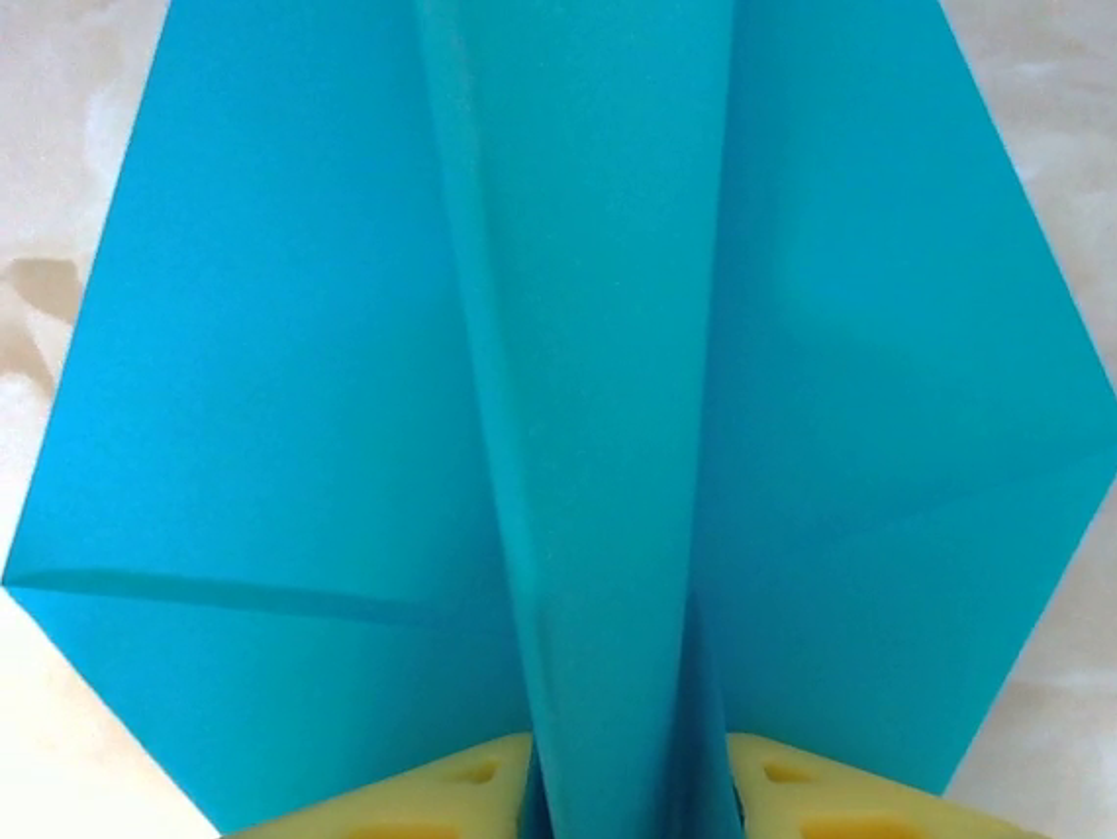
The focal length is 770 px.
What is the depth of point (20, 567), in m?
0.100
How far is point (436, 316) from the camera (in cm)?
9.6
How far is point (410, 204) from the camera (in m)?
0.096
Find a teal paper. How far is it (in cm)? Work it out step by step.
Position in the image: (328, 518)
Endpoints: (93, 276), (1066, 559)
Span in pixels = sqrt((1066 - 93)**2 + (559 - 276)**2) = 1013 px
Real span ~ 12.8 cm
Distance = focal length * real span / span in pixels = 770 * 12.8 / 1013 = 9.7 cm
